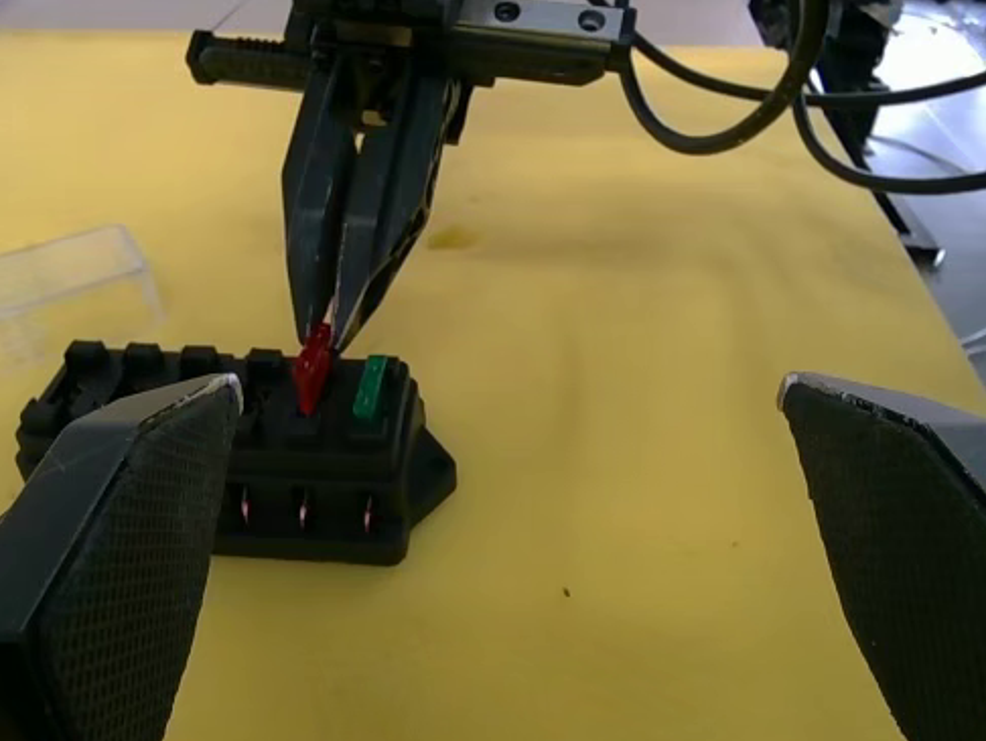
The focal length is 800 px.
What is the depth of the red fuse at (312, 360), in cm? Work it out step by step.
Real size ≈ 2.2 cm
Edge pixels: (298, 410), (325, 321)
Size in pixels = sqrt((325 - 298)^2 + (410 - 321)^2) = 93 px
Distance from the camera = focal length * real size / size in pixels = 800 * 2.2 / 93 = 18.9 cm
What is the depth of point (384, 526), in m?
0.174
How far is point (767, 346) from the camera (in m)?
0.242
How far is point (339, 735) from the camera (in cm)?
14.4
